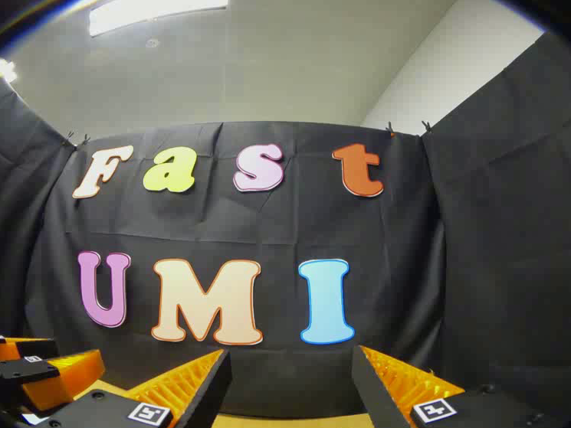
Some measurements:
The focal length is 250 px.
How far off is the surface at (161, 221) from whoever took this picture?
(a) 1.31 m
(b) 0.80 m
(c) 0.30 m
(d) 0.49 m
Answer: b
Which is the closer of the two, the surface at (163, 95) or the surface at (178, 403)?
(a) the surface at (178, 403)
(b) the surface at (163, 95)
Answer: a
What distance separates the surface at (428, 293) from the camera?
(a) 0.24 m
(b) 0.43 m
(c) 0.75 m
(d) 0.14 m
Answer: c
What's the depth to the surface at (326, 393)?
(a) 0.19 m
(b) 0.32 m
(c) 0.57 m
(d) 0.11 m
Answer: c
Determine whether the surface at (404, 170) or the surface at (387, 337) is closer to the camera.
(a) the surface at (404, 170)
(b) the surface at (387, 337)
Answer: b
How far do you reckon the surface at (178, 403) is from the surface at (161, 221)?
(a) 0.41 m
(b) 0.84 m
(c) 1.72 m
(d) 3.52 m
Answer: b
Based on this photo, what's the distance between the surface at (326, 393) and the surface at (163, 95)?
(a) 1.72 m
(b) 5.20 m
(c) 0.99 m
(d) 2.99 m
Answer: d
